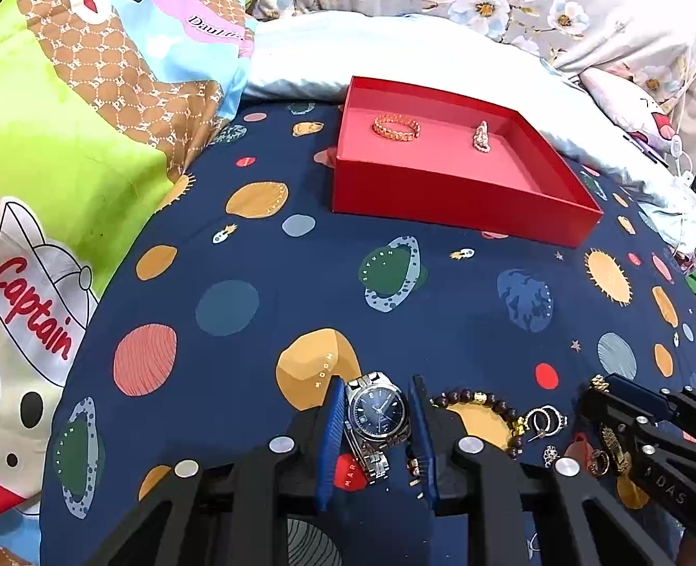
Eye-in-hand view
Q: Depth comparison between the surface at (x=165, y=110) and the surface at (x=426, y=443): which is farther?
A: the surface at (x=165, y=110)
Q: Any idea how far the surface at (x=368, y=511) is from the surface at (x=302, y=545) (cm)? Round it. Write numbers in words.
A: four centimetres
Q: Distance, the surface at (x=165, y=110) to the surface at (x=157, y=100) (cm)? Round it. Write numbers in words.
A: three centimetres
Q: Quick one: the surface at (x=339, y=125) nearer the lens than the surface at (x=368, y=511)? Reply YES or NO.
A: NO
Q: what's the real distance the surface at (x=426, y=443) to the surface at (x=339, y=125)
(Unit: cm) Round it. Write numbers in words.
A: thirty-six centimetres
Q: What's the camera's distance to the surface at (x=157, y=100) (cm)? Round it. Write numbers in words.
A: twenty-seven centimetres
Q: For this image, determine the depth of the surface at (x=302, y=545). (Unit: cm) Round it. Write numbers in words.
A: eleven centimetres
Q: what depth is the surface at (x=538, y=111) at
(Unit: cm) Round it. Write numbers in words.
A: forty-four centimetres
